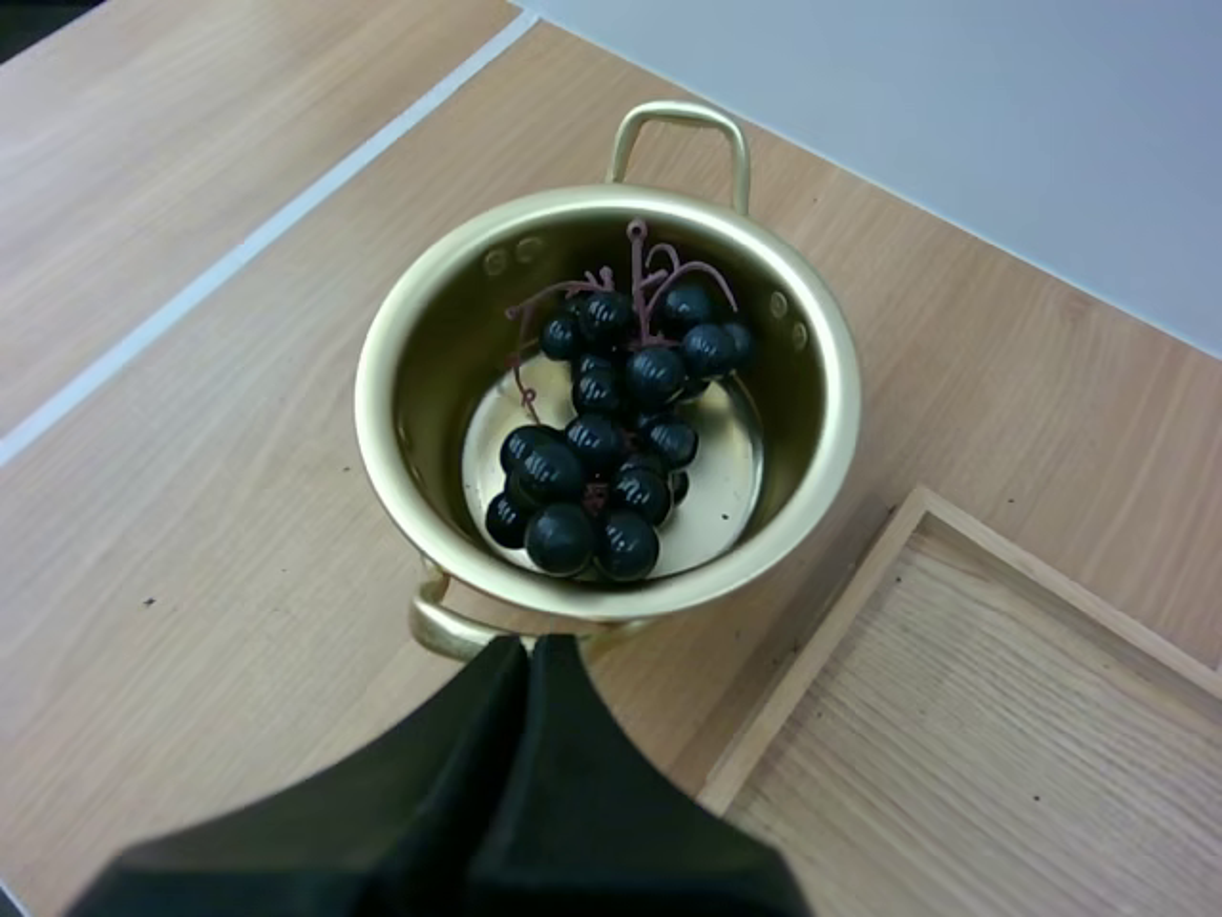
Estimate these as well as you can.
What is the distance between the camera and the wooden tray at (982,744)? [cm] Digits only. 25.0
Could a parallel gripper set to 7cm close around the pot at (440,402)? Nope.
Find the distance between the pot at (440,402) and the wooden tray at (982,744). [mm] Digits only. 231
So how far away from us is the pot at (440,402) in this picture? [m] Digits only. 0.289
